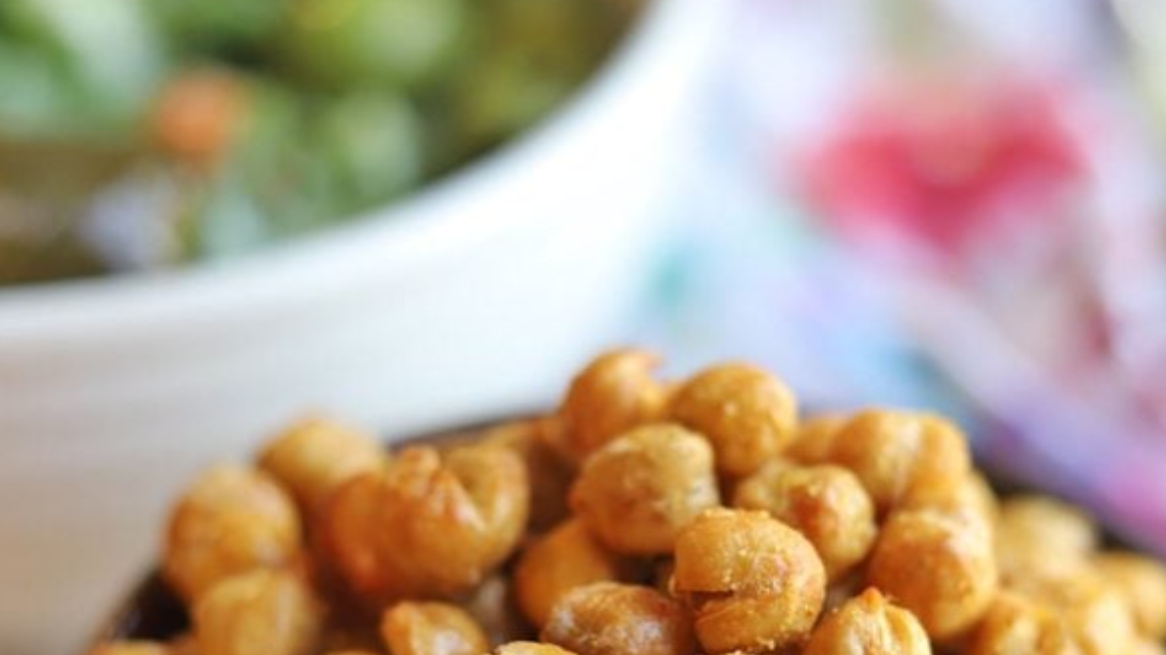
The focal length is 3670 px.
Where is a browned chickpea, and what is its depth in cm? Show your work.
Location: (427, 521)
Endpoints: (331, 555), (525, 483)
Apparent size = sqrt((525 - 331)^2 + (555 - 483)^2) = 207 px
True size: about 1.6 cm
Distance = focal length * true size / apparent size = 3670 * 1.6 / 207 = 28.4 cm
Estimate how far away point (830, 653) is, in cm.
26.8
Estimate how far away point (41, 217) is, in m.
0.361
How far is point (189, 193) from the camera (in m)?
0.370
